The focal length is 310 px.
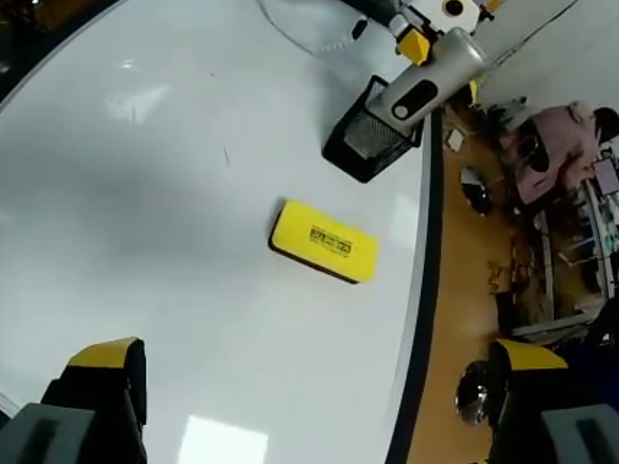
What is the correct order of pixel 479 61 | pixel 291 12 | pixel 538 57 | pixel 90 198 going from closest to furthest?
pixel 479 61 < pixel 90 198 < pixel 291 12 < pixel 538 57

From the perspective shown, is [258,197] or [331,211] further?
[331,211]

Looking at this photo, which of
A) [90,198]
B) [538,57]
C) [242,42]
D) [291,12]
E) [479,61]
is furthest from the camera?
[538,57]

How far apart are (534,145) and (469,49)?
1.525 meters

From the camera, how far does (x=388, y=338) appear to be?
0.319 meters

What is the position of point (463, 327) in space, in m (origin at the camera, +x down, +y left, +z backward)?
(0.522, -0.817, -1.428)

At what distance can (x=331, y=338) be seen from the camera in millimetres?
294

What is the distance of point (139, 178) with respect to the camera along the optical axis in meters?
0.265

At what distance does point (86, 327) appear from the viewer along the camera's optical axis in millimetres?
202

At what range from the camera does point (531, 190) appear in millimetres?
1369

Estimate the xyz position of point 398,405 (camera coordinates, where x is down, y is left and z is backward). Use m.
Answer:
(0.198, -0.099, -0.295)

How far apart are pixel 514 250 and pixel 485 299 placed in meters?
0.602

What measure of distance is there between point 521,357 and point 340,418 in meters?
0.249

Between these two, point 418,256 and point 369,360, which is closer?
point 369,360

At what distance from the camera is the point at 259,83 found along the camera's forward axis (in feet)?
1.208

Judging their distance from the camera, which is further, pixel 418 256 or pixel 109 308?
pixel 418 256

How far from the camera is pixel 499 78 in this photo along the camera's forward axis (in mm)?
2084

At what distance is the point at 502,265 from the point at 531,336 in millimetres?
532

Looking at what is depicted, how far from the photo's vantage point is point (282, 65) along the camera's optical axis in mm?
398

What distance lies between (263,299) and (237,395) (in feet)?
0.309

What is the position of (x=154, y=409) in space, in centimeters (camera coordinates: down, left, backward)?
(15.4, 13.3, -20.4)

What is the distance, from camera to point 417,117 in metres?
0.277

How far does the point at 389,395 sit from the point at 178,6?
24.61 inches
